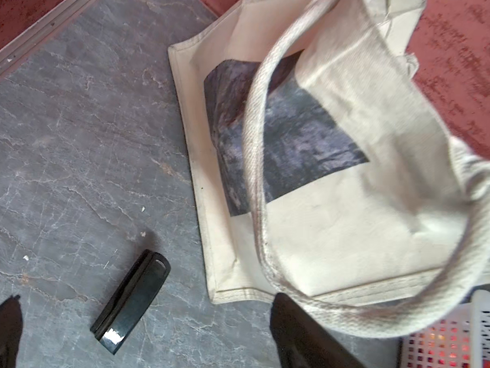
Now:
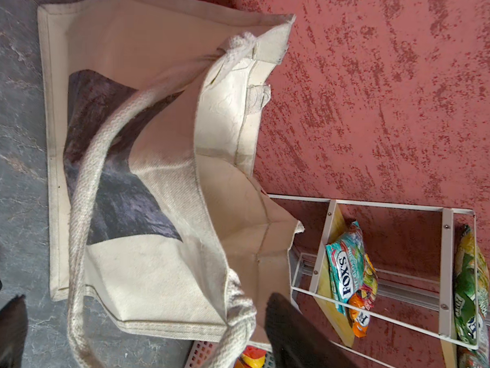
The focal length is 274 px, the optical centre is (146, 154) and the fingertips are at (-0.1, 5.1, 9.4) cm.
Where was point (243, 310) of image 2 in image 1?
[489, 173]
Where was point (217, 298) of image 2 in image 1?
[442, 179]
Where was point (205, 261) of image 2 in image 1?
[410, 152]
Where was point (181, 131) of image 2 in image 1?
[353, 11]
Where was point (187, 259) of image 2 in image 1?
[378, 183]
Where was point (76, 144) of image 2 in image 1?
[227, 113]
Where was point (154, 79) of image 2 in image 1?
[305, 8]
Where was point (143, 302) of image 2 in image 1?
[329, 268]
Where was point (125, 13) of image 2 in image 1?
[247, 13]
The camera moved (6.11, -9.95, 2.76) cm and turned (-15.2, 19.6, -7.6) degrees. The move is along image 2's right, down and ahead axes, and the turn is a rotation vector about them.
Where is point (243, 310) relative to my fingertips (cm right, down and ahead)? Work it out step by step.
In image 1: (489, 173)
Lens distortion: small
With the camera's turn undone = (489, 173) rotated by (15.2, -19.6, 7.6) degrees = (316, 132)
Parallax in y = 132 - 310 = -178 px
Pixels from centre = 132 - 154 = -22 px
Depth = (focal length * move down - pixels from centre * move ahead) / parallax = (274 * (-9.95) - (-22) * 2.76) / (-178) = (-2726.3 - (-60.72)) / (-178) = -2665.58 / (-178) = 15.0 cm
Right of the camera ≈ 5.3 cm
Down from the camera ≈ 8.0 cm
From the fingertips = (right, down, depth) - fingertips = (5.3, 8.0, 15.0) - (-0.1, 5.1, 9.4) = (5.4, 2.9, 5.6) cm
Is that point where the fingertips would close? no
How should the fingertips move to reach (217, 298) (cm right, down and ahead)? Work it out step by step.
In image 1: (442, 179)
Lens distortion: small
With the camera's turn undone = (442, 179) rotated by (15.2, -19.6, 7.6) degrees = (289, 133)
Parallax in y = 133 - 298 = -165 px
Pixels from centre = 133 - 154 = -21 px
Depth = (focal length * move down - pixels from centre * move ahead) / parallax = (274 * (-9.95) - (-21) * 2.76) / (-165) = (-2726.3 - (-57.96)) / (-165) = -2668.34 / (-165) = 16.2 cm
Right of the camera ≈ 4.2 cm
Down from the camera ≈ 8.0 cm
From the fingertips = (right, down, depth) - fingertips = (4.2, 8.0, 16.2) - (-0.1, 5.1, 9.4) = (4.3, 2.9, 6.8) cm
Is that point where the fingertips would close? no
